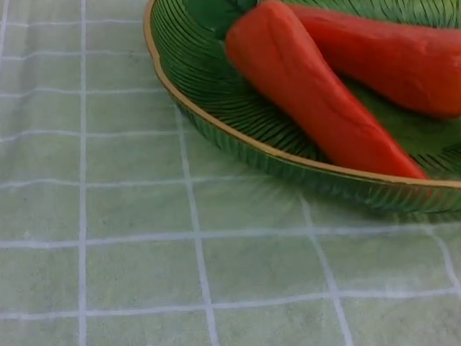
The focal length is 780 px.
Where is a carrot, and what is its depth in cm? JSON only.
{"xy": [415, 62], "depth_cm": 36.6}
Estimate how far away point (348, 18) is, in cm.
40.1
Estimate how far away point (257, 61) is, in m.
0.382
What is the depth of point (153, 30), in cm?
38.2
